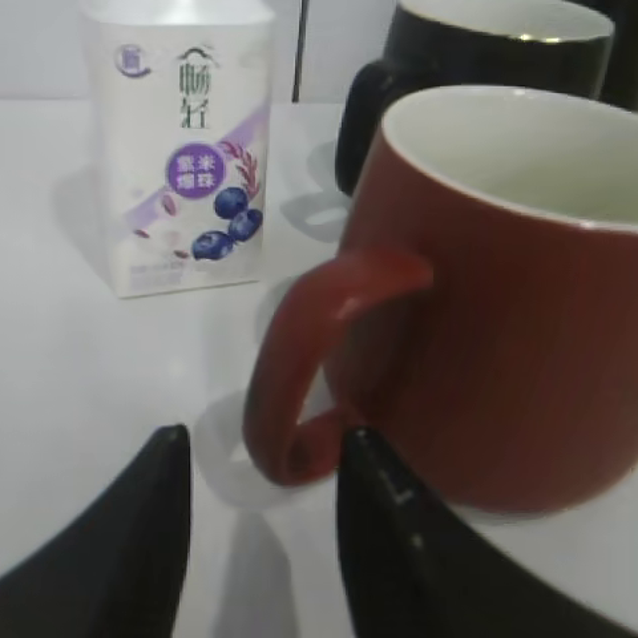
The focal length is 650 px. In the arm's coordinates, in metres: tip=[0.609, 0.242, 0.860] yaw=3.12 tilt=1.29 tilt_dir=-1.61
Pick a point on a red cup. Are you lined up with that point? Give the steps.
Red cup: pixel (516, 294)
Spot straight below the gripper: (246, 602)
Error right in the image: about 0.046 m
Error up in the image: about 0.026 m
Image right, in the arm's axes = (cos(yaw), sin(yaw)) = (cos(3.12), sin(3.12)) = (-1.000, 0.022)
Image up, in the arm's axes = (-sin(yaw), cos(yaw)) = (-0.022, -1.000)
Move = error right * image right + error up * image up = 0.046 * (-1.000, 0.022) + 0.026 * (-0.022, -1.000) = (-0.047, -0.025) m
New position = tip + move = (0.609, 0.242) + (-0.047, -0.025) = (0.562, 0.217) m
Distance to move = sqrt((-0.047)^2 + (-0.025)^2) = 0.053 m
Lined up (within 0.02 m)? 0.053 >= 0.02, so no
